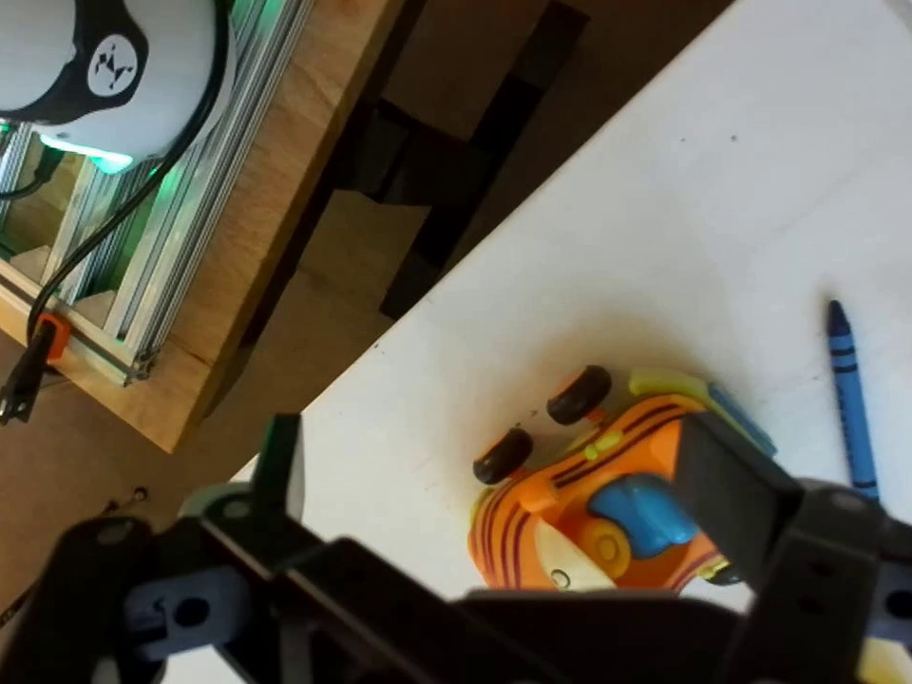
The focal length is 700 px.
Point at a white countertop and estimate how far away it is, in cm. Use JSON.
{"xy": [720, 218], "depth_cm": 26.4}
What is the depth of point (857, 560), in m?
0.094
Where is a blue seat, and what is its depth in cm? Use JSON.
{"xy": [642, 515], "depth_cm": 25.3}
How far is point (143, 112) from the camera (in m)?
0.443
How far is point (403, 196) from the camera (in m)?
0.804
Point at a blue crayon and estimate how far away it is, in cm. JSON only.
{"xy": [853, 404], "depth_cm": 25.8}
